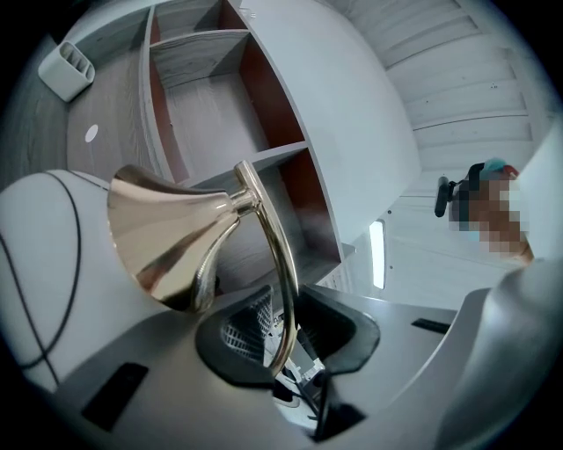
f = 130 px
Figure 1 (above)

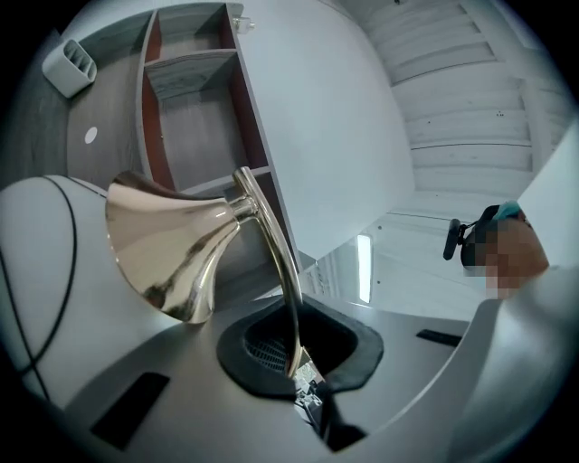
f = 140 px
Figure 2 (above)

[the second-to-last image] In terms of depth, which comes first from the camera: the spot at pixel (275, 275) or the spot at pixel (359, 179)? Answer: The spot at pixel (275, 275) is closer to the camera.
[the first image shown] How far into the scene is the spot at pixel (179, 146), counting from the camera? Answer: 23.6 cm or so.
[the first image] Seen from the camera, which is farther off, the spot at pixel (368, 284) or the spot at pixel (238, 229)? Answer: The spot at pixel (368, 284), I'd say.
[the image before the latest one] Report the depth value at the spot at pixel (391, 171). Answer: About 60.9 cm from the camera.
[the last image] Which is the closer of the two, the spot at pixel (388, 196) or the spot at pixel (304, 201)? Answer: Pretty sure it's the spot at pixel (304, 201).
